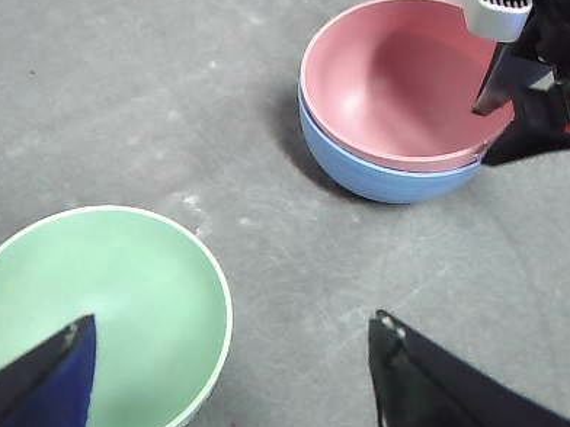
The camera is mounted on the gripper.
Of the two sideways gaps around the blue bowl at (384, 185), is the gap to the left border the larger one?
yes

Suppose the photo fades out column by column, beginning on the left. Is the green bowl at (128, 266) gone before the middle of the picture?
yes

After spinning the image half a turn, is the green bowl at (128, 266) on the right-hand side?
yes

